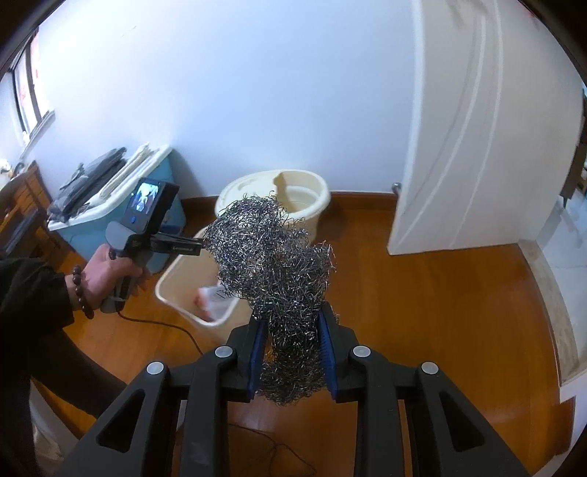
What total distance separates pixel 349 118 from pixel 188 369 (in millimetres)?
798

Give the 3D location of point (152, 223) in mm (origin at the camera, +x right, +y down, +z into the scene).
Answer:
(-180, -36, 253)

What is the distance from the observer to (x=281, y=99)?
62.8 cm

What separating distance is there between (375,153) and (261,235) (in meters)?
0.782

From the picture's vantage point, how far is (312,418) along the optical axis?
1.418 ft

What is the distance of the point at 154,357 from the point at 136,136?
889 millimetres

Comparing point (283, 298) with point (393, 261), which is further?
point (393, 261)

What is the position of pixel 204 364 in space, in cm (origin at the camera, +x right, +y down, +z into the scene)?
(-3.2, 4.1, 7.2)

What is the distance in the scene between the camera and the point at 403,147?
0.693 metres

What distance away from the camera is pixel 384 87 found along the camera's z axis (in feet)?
1.780

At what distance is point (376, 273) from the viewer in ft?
2.298

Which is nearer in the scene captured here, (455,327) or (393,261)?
(455,327)

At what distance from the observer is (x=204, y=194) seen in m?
0.966

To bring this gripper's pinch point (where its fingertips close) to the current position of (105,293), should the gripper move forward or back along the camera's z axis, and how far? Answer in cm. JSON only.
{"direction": "forward", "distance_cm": 9.6}

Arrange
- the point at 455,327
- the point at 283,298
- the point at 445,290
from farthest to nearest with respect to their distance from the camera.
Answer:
the point at 445,290, the point at 455,327, the point at 283,298

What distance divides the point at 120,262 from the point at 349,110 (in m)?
0.750

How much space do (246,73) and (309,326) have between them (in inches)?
30.69

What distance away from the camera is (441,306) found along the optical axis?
0.583 meters

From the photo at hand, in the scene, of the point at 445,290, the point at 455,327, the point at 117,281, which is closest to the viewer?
the point at 117,281

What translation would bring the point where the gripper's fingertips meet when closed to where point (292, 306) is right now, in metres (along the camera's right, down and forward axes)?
(0.000, -0.009, -0.018)

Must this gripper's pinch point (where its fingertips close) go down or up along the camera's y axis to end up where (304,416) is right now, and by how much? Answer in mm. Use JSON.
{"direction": "down", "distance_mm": 359}

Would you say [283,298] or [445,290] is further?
[445,290]

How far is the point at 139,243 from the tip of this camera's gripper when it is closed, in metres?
0.231

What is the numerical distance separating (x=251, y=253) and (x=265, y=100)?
0.729 meters

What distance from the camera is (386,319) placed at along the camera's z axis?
0.590 m

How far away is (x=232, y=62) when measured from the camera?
0.526 metres

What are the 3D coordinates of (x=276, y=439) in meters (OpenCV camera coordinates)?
(-0.035, 0.448, 0.399)
